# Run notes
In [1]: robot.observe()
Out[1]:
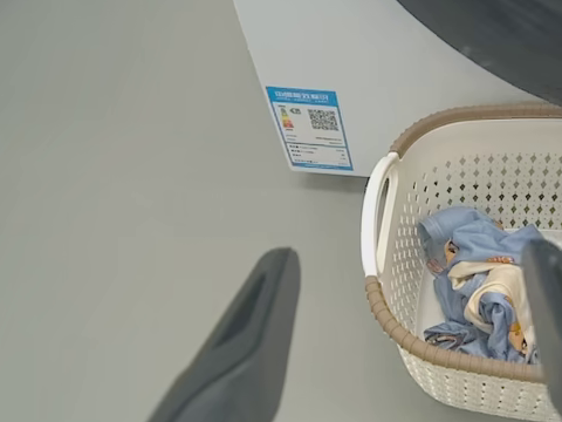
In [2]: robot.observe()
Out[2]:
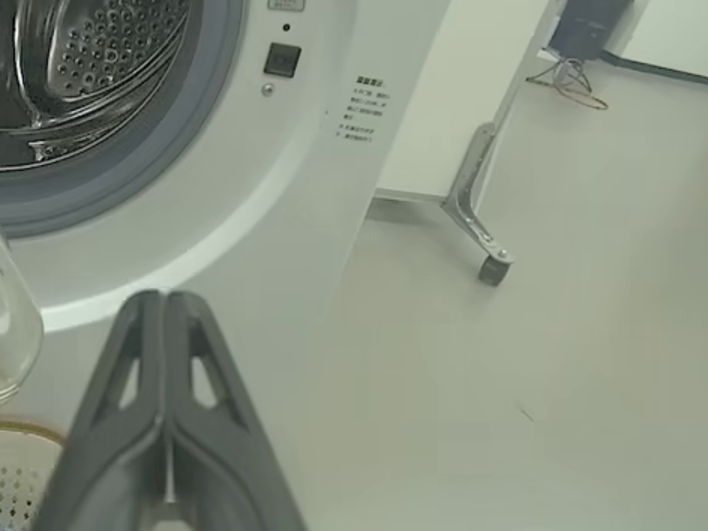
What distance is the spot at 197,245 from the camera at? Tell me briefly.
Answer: The spot at 197,245 sits about 0.559 metres away.
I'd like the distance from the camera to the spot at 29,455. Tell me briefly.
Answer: The depth is 0.581 metres.
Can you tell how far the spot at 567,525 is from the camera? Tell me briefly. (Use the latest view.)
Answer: About 0.937 metres.
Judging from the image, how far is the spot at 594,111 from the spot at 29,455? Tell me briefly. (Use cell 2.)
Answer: Approximately 2.491 metres.
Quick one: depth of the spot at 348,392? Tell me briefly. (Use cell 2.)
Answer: It's roughly 0.983 metres from the lens.
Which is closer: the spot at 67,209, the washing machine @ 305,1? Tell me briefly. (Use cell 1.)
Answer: It's the washing machine @ 305,1.
